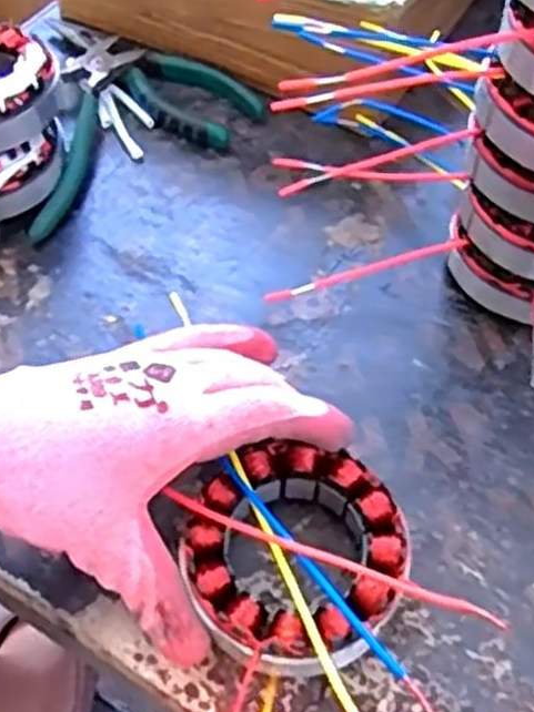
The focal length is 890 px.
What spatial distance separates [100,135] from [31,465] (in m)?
0.264

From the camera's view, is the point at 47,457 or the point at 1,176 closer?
the point at 47,457

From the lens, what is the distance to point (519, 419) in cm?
41.4

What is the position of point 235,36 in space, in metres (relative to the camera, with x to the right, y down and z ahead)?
(-0.018, -0.187, 0.505)

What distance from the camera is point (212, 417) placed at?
0.330 m

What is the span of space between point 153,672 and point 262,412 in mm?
107

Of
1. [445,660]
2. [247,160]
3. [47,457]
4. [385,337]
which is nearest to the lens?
[47,457]

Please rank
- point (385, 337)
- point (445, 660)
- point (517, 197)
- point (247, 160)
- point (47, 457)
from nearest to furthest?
point (47, 457), point (445, 660), point (517, 197), point (385, 337), point (247, 160)

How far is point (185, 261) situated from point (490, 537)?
0.204 metres

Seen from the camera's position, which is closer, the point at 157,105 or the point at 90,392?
the point at 90,392

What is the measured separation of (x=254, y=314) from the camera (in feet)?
1.474

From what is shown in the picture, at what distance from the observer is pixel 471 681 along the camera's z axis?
34.8 centimetres

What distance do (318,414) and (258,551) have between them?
0.215 ft

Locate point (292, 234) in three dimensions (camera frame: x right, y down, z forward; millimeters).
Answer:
(14, -66, 480)

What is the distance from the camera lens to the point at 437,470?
0.400m

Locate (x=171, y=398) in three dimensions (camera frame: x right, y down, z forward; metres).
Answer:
(-0.035, 0.015, 0.328)

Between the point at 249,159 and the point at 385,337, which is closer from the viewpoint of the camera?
the point at 385,337

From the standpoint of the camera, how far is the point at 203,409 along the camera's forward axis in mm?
329

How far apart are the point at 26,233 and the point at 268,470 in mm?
196

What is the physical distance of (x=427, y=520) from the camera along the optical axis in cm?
38.6

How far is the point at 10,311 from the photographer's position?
1.454 feet

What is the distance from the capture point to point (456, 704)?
1.126ft

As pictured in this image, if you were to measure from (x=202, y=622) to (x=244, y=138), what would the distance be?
0.291 meters
